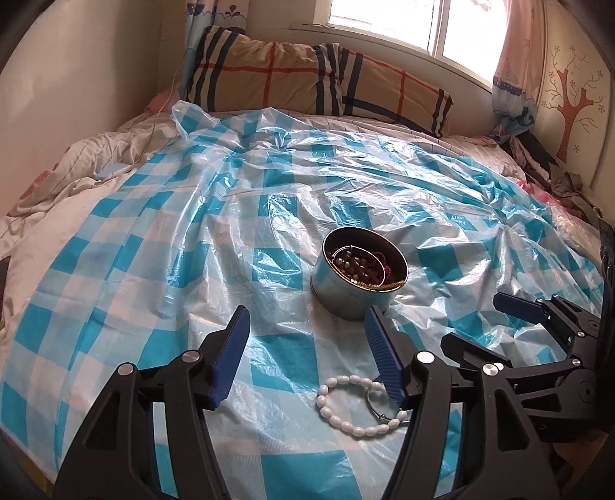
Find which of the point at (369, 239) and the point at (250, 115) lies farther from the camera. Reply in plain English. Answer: The point at (250, 115) sits farther back.
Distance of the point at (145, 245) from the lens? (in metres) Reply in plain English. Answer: Close to 0.244 m.
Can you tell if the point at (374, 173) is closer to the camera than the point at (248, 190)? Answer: No.
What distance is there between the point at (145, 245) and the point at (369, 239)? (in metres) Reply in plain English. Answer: Just about 0.276 m.
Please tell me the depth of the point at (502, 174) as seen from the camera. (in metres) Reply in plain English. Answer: 0.701 m, roughly.
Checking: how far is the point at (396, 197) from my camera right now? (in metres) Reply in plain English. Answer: Close to 0.394 m.
